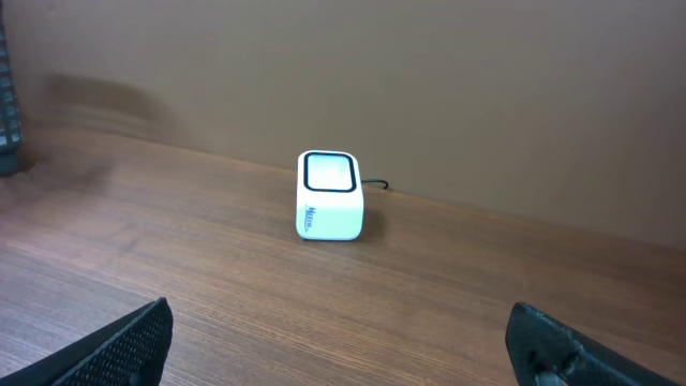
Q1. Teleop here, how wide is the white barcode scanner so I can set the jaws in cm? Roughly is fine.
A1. about 9 cm

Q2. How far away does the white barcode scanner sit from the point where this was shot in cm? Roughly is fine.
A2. about 46 cm

